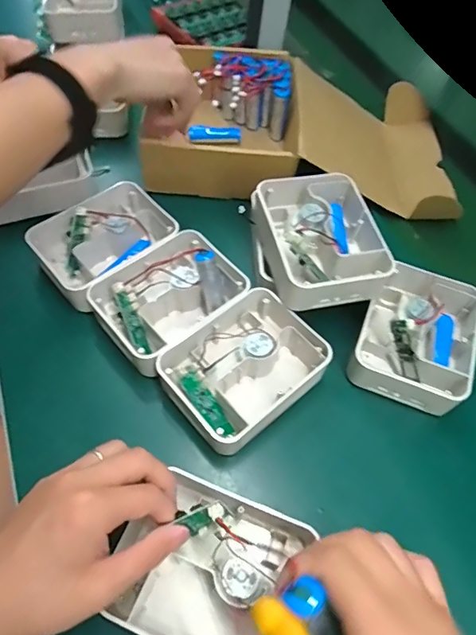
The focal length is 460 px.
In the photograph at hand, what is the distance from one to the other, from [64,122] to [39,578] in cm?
31.7

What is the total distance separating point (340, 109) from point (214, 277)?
1.029 ft

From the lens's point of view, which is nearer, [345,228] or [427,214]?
[345,228]

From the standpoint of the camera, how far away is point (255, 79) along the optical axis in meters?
0.561

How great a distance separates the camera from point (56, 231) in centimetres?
47.4

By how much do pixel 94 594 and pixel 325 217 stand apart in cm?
34.0

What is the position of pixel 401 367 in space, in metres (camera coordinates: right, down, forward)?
(0.146, 0.044, 0.408)

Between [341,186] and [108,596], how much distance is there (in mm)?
388

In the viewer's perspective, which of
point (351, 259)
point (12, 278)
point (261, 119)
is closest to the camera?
point (351, 259)

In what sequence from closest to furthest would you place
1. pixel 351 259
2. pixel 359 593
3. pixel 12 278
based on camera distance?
pixel 359 593, pixel 351 259, pixel 12 278

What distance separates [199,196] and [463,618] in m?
0.475

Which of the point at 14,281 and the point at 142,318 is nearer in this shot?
the point at 142,318

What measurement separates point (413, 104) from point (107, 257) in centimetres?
48.4

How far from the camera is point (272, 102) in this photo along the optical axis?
0.582m

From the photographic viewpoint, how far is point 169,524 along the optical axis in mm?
295

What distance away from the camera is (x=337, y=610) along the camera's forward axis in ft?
0.709

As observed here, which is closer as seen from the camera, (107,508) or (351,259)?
(107,508)

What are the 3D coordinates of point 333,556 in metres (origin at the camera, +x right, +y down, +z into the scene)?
(0.049, 0.122, 0.233)

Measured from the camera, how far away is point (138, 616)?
0.312 metres

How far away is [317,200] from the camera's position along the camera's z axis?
437mm

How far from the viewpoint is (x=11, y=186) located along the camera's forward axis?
347 mm

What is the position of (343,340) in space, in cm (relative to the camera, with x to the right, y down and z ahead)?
(9.8, 2.1, 42.7)

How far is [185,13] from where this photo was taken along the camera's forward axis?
2.317ft
